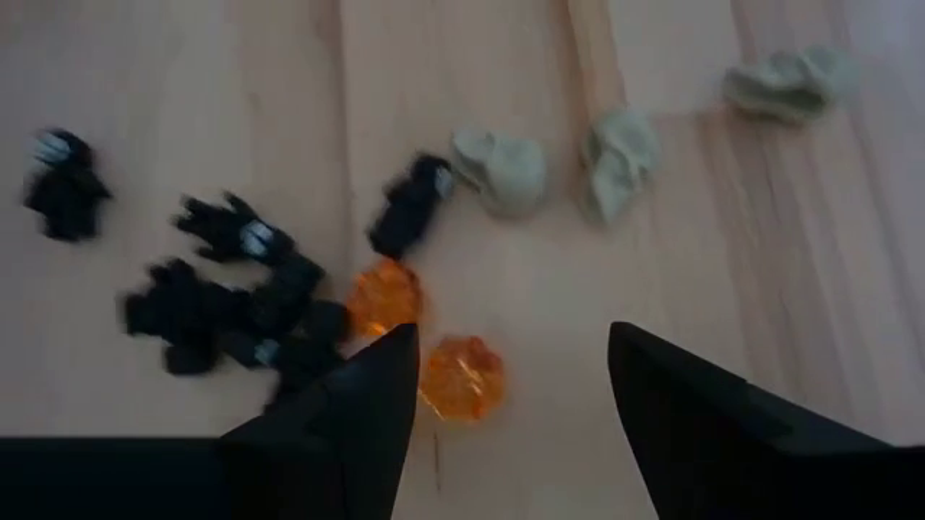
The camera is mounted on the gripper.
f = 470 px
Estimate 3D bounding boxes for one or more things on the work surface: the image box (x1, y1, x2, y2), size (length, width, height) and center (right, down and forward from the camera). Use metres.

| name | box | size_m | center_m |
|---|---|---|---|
| beige rubber piece | [452, 129, 548, 218] | [0.030, 0.021, 0.017] | [0.010, -0.025, 0.142] |
| beige rubber piece | [578, 110, 661, 225] | [0.031, 0.020, 0.016] | [0.044, -0.027, 0.142] |
| beige rubber piece | [723, 46, 857, 124] | [0.033, 0.018, 0.018] | [0.100, -0.053, 0.147] |

